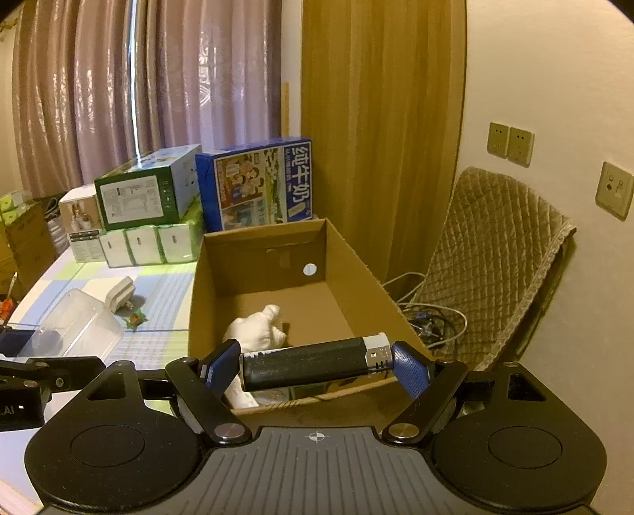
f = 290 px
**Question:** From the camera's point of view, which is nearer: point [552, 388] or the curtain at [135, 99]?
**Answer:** Point [552, 388]

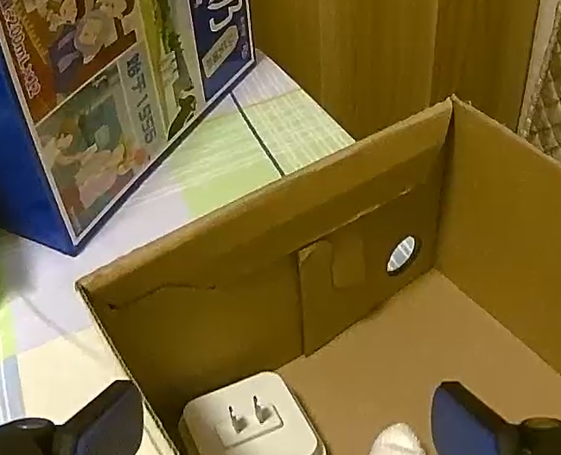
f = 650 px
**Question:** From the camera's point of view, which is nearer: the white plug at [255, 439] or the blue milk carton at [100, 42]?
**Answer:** The white plug

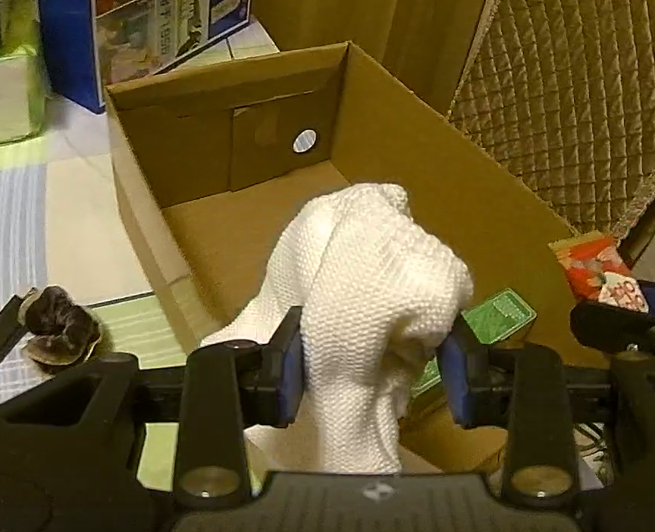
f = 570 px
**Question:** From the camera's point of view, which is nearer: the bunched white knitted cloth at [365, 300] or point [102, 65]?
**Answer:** The bunched white knitted cloth at [365, 300]

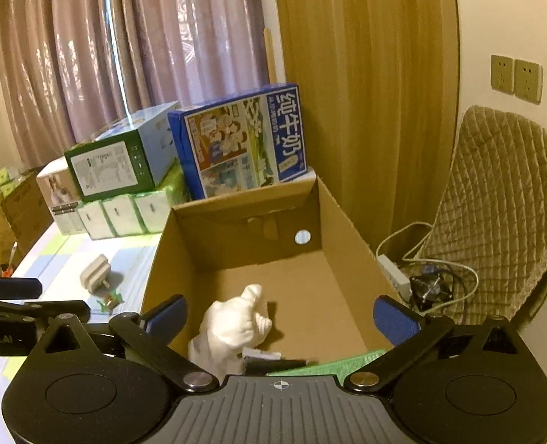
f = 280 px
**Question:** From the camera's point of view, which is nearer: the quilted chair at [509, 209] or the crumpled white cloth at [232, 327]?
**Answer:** The crumpled white cloth

